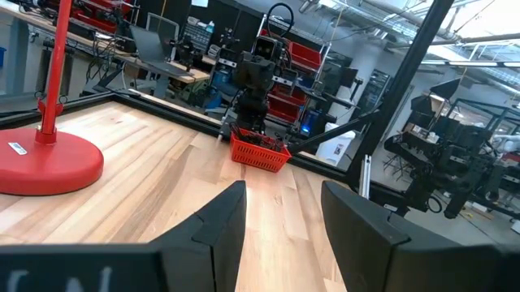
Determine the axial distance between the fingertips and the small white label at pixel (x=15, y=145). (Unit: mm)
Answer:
Approximately 231 mm.
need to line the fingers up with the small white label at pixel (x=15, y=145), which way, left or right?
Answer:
Left, that's it.
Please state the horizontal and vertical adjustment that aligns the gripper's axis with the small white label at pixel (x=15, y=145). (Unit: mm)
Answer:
The gripper should go 341 mm left and 60 mm down.
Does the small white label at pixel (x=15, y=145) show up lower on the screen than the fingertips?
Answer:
No.
